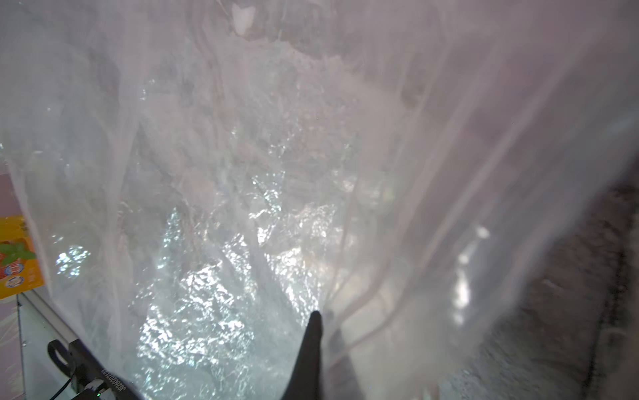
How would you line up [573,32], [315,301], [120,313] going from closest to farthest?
[573,32]
[315,301]
[120,313]

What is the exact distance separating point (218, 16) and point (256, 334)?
23.9 centimetres

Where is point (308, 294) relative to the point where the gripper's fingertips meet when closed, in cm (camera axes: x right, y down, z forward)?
(-0.9, 1.7, 7.1)

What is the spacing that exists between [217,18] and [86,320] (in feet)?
1.344

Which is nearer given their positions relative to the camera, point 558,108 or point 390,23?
point 558,108

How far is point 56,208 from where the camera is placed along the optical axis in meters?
0.315

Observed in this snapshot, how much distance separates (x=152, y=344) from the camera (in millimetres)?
256

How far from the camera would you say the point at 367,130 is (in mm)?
136

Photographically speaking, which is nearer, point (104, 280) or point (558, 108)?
point (558, 108)

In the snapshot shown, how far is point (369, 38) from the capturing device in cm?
13.0

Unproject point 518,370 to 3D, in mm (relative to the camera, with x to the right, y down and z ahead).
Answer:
(106, 86, 118)

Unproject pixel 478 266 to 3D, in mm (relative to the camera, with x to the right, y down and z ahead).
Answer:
(86, 35, 121)

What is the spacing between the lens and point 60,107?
28.1 centimetres

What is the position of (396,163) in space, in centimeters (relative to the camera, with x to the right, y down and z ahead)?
(4.5, -1.9, 13.1)

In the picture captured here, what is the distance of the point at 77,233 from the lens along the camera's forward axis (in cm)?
29.9

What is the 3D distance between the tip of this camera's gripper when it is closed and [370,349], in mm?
78

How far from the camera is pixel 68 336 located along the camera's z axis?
1.093 feet

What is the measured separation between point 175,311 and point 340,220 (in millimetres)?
206

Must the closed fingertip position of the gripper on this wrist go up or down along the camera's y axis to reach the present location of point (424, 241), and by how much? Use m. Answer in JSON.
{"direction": "up", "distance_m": 0.027}

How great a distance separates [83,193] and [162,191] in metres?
0.155

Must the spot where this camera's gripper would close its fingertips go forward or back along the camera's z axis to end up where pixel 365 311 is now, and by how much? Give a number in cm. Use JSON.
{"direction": "forward", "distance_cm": 5.4}

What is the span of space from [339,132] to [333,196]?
0.126 ft

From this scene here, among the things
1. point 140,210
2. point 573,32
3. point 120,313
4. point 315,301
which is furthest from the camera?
point 120,313

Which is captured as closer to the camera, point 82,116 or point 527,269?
point 527,269

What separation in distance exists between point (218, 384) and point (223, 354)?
0.034m

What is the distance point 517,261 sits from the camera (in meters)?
0.113

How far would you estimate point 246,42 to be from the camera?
0.163 metres
